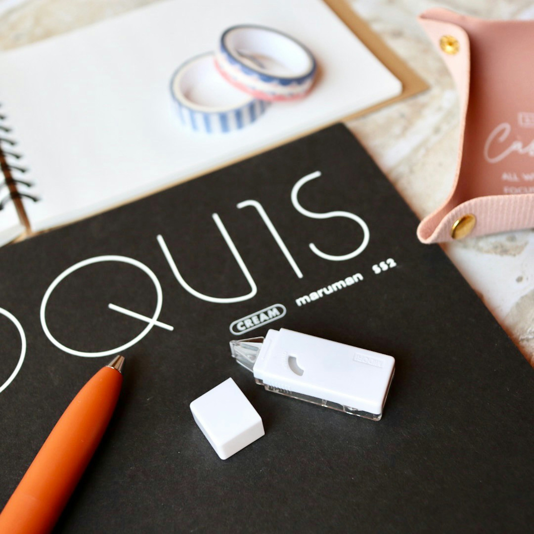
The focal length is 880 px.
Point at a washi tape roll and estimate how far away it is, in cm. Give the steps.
Position in the image: (265, 63)
Endpoints: (219, 45), (313, 80)
Size in pixels = √((313 − 219)² + (80 − 45)²) = 100 px
Physical size ≈ 4.2 cm
Depth = focal length × physical size ÷ size in pixels = 880 × 4.2 ÷ 100 = 37.0 cm
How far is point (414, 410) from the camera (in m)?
0.280
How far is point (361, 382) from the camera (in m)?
0.275
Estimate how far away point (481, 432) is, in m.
0.276
